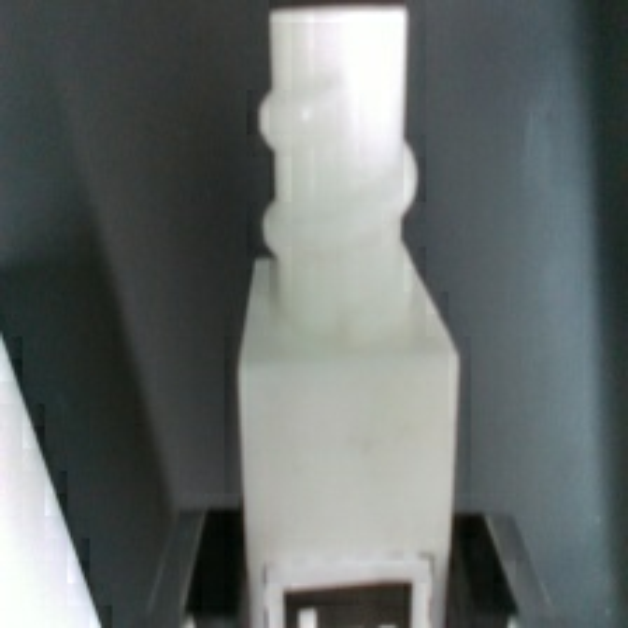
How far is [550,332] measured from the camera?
0.134m

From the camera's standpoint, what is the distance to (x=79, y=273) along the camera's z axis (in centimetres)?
12.3

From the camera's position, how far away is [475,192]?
12.4cm

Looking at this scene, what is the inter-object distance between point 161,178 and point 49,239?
32 mm

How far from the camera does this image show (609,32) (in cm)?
11.7

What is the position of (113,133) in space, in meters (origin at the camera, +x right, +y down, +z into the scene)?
(-0.054, -0.026, 0.117)

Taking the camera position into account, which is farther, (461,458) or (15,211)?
(461,458)

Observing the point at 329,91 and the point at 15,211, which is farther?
the point at 15,211

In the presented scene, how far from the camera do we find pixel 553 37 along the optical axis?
117 mm

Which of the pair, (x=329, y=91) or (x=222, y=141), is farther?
(x=222, y=141)

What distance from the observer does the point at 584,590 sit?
155 mm

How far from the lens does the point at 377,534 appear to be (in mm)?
70

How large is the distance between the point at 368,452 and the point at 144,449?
0.091m

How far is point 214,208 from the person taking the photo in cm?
12.2

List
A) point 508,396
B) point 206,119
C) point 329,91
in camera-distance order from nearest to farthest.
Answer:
1. point 329,91
2. point 206,119
3. point 508,396

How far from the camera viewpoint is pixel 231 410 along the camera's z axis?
0.134m

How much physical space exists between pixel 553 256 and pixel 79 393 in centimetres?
14.0

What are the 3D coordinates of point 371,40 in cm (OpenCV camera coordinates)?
(0.8, -2.2, 6.5)

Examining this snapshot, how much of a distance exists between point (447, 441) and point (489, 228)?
7.0 centimetres

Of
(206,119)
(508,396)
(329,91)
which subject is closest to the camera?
(329,91)

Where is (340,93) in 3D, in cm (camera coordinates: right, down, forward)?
(0.3, -1.8, 6.5)
